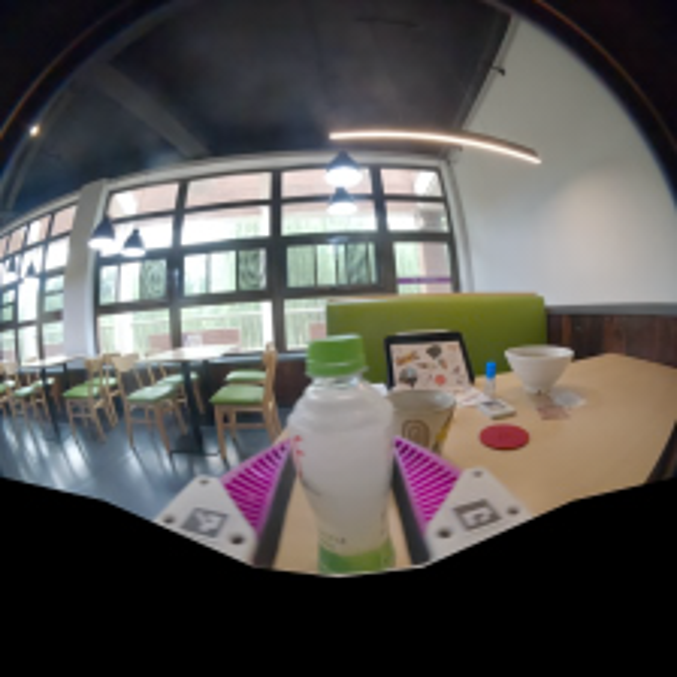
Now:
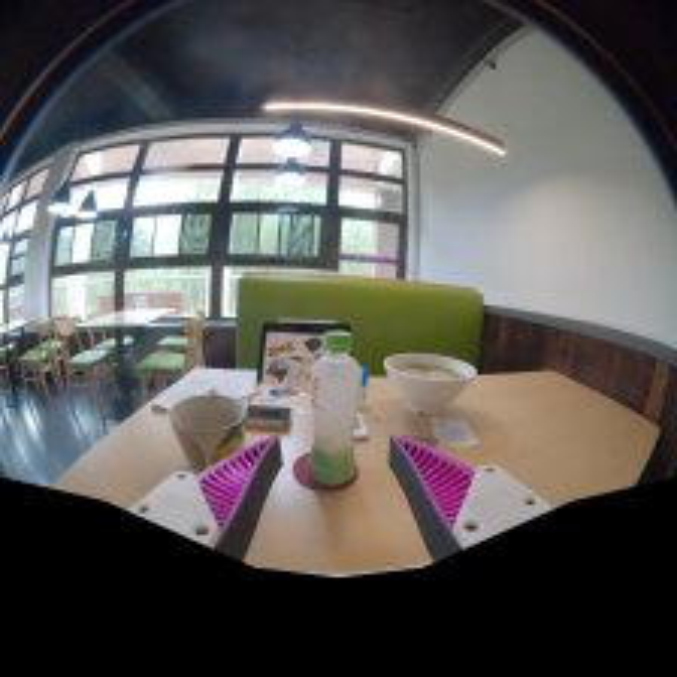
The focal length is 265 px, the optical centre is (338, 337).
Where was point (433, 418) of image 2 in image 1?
[550, 393]
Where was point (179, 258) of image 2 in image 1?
[237, 294]
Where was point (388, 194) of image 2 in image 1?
[428, 214]
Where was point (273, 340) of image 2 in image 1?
[397, 351]
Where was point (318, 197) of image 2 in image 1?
[367, 224]
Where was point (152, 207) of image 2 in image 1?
[203, 244]
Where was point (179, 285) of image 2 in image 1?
[240, 321]
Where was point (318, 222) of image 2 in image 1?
[372, 248]
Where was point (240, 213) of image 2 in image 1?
[294, 246]
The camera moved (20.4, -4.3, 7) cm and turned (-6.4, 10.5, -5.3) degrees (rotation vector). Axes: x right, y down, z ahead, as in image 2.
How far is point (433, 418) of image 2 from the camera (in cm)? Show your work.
Match in image 1: (550, 393)
Lens distortion: too large to triangulate
Estimated depth ≈ 48.9 cm
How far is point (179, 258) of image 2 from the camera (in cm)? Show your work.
Match in image 1: (237, 294)
Lens distortion: too large to triangulate
Estimated depth ≈ 267.1 cm
